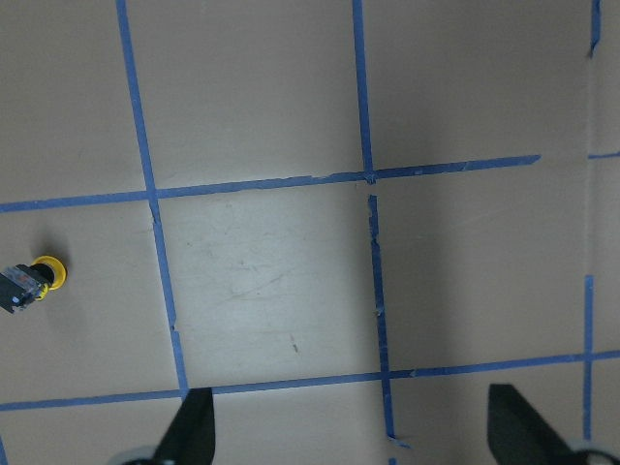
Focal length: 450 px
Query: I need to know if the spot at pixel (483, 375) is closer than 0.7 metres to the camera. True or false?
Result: true
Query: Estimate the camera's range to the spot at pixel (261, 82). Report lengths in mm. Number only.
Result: 472
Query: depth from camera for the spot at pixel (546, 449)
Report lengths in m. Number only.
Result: 0.109
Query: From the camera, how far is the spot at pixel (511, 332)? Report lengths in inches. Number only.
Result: 20.7
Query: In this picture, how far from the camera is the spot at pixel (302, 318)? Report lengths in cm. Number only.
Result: 52.1
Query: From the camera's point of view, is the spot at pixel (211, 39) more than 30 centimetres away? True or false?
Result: true
